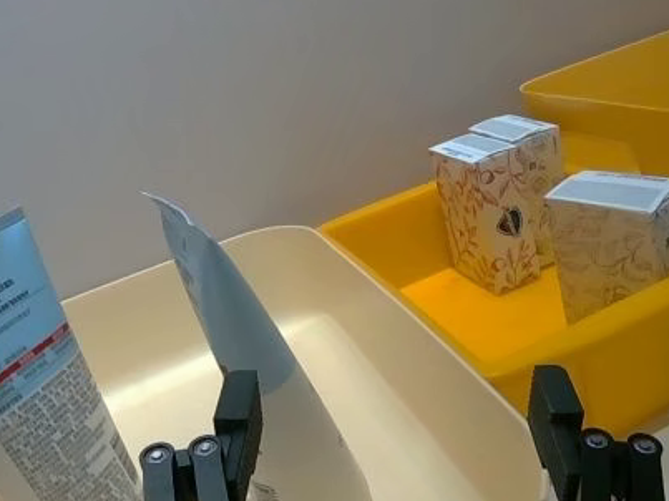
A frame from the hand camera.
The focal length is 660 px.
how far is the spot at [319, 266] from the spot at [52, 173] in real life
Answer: roughly 18.4 cm
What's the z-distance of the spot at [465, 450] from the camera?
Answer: roughly 28.3 cm
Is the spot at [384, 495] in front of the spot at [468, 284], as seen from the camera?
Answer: yes
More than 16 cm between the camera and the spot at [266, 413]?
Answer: yes
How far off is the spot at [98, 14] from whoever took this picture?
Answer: roughly 41.5 cm
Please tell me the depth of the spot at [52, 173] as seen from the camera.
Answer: roughly 43.3 cm
